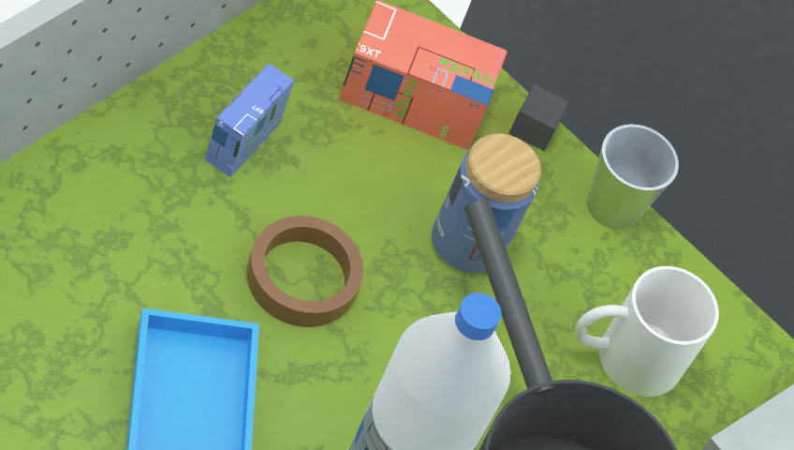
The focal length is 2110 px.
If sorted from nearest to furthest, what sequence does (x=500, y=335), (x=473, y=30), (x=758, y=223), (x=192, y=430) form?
1. (x=192, y=430)
2. (x=500, y=335)
3. (x=758, y=223)
4. (x=473, y=30)

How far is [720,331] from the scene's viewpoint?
1920mm

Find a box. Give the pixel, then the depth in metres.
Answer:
(249,120), 1.843 metres

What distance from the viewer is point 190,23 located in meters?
1.924

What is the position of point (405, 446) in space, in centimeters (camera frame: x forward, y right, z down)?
(158.0, 0.7, 16.6)

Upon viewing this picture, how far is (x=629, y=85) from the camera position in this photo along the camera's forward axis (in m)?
2.403

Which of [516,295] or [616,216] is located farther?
[616,216]

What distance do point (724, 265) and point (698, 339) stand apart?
668mm

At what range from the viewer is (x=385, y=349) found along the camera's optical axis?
1826 mm

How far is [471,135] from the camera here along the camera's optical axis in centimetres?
194.8

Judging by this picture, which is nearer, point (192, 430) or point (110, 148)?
point (192, 430)

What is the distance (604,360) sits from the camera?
1864 mm

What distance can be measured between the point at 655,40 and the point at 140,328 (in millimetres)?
818

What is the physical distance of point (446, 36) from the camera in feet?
6.370

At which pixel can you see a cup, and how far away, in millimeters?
(630, 174), 1965 millimeters

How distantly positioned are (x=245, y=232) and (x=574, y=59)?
0.708 metres

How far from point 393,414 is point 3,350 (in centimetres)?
36.8

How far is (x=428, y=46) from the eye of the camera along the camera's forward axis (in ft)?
6.332

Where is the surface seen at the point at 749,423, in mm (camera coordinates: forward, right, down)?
(1831, 306, 172)
